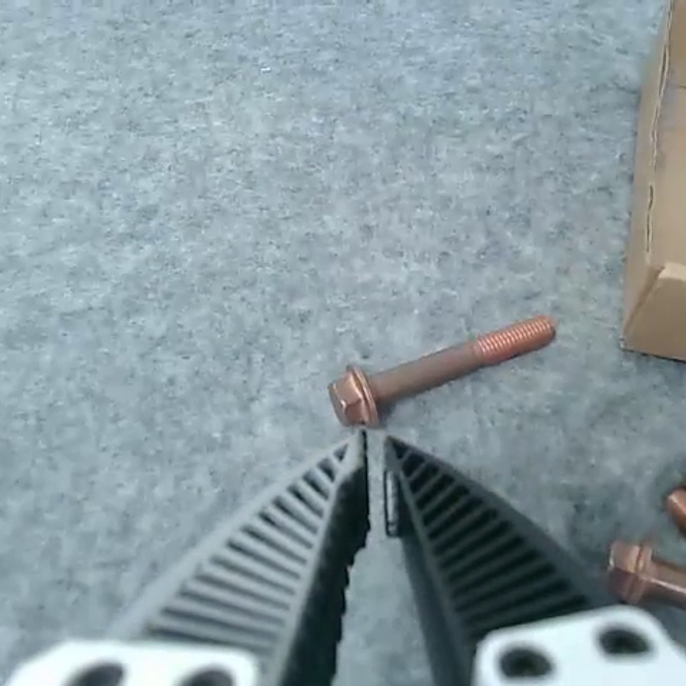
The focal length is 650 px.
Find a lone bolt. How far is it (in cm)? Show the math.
Location: (443, 365)
Endpoints: (333, 405), (542, 348)
Apparent span = √((542 − 333)² + (405 − 348)²) = 217 px
True span ≈ 6.7 cm
Distance from the camera = focal length × true span ÷ apparent span = 650 × 6.7 ÷ 217 = 20.1 cm
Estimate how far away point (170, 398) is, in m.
0.190
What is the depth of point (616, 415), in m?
0.193
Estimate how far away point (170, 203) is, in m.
0.226
